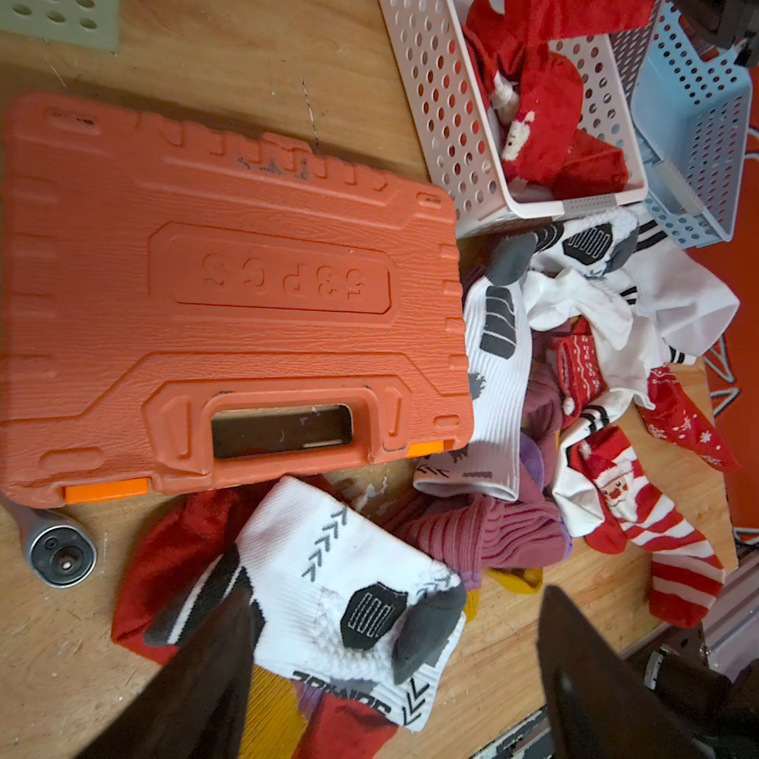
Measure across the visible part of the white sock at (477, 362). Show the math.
Real size: about 16.3 cm
Edges: (465, 493), (485, 277)
Size in pixels = sqrt((485 - 465)^2 + (493 - 277)^2) = 217 px
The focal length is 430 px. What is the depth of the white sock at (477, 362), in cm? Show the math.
Distance from the camera = focal length * real size / size in pixels = 430 * 16.3 / 217 = 32.3 cm
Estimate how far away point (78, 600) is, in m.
0.230
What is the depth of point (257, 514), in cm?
24.4
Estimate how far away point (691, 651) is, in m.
0.499
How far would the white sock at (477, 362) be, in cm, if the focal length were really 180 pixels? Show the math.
Distance from the camera = focal length * real size / size in pixels = 180 * 16.3 / 217 = 13.5 cm
